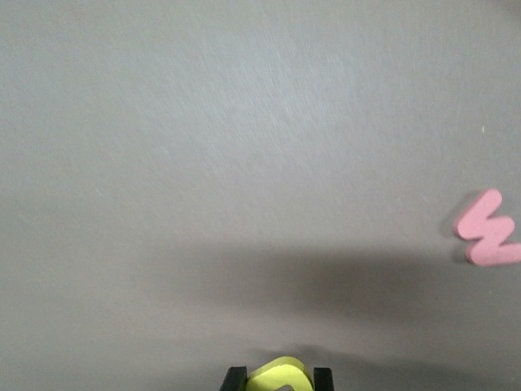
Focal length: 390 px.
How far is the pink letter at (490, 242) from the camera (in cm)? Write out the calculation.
Physical size ≈ 3.3 cm
Edge pixels: (471, 200), (501, 265)
Size in pixels = √((501 − 471)² + (265 − 200)²) = 72 px
Depth = focal length × physical size ÷ size in pixels = 390 × 3.3 ÷ 72 = 17.9 cm
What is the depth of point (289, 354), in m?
0.194
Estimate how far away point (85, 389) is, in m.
0.202
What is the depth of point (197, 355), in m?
0.197
